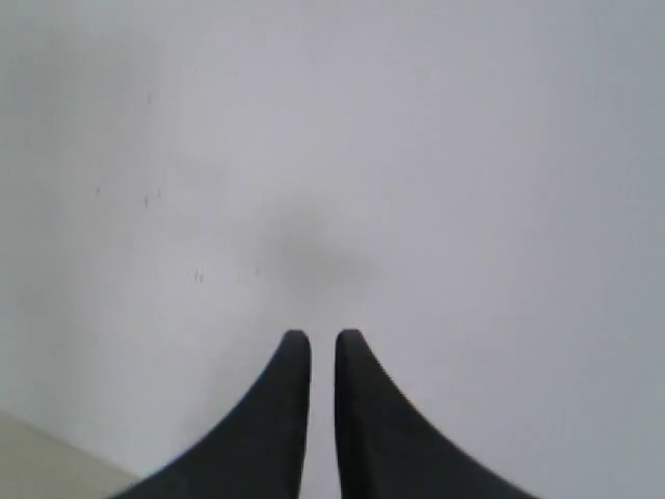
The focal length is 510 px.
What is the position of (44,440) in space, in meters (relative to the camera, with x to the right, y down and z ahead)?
(-0.459, 0.327, 0.825)

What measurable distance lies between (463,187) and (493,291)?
10.1 cm

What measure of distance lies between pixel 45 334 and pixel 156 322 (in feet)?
0.682

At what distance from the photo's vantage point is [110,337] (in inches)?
27.47

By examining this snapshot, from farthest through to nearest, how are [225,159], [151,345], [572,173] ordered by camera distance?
1. [151,345]
2. [225,159]
3. [572,173]

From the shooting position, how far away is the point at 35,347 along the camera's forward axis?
760 mm

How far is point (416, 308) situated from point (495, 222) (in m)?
0.116

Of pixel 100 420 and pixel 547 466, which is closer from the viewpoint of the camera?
pixel 547 466

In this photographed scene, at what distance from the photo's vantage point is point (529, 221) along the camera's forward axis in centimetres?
46.1

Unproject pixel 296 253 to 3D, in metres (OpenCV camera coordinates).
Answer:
(-0.039, 0.019, 0.562)

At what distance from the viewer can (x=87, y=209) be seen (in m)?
0.674

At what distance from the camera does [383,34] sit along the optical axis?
477mm

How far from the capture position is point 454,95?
0.465 metres

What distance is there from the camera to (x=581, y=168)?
0.438 metres

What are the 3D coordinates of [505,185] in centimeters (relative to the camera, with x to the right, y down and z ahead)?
(15.6, -4.5, 46.3)

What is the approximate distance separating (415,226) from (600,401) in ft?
0.745

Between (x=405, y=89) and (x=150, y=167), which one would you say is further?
(x=150, y=167)

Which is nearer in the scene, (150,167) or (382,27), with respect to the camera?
(382,27)

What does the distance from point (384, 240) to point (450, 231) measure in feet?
0.218

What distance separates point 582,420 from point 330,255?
28.3 cm

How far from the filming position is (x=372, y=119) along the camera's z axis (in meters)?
0.498

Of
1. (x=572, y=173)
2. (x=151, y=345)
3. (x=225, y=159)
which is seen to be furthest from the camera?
(x=151, y=345)

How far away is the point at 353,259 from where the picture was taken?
53.6 cm
